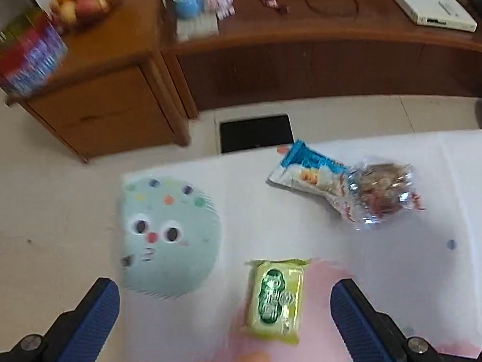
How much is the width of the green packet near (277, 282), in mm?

Around 41 millimetres, I'd say.

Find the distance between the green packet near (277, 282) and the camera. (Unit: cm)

Roughly 22.6 centimetres.

